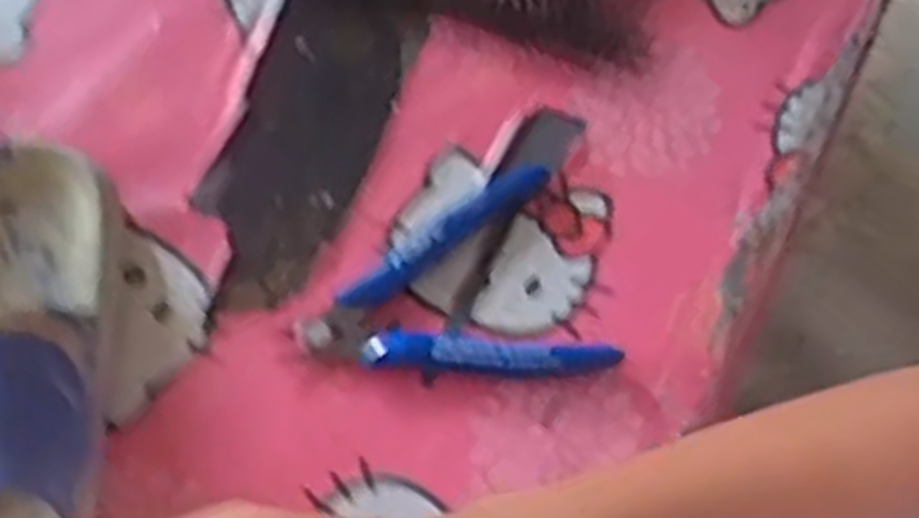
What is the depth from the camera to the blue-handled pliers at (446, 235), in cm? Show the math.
Opposite edges: (304, 349), (619, 349)
Physical span parallel to the image plane ≈ 11.7 cm
Span in the image = 619 − 304 = 315 px
Focal length ≈ 1270 px
Depth = focal length × physical span ÷ span in the image = 1270 × 11.7 ÷ 315 = 47.2 cm
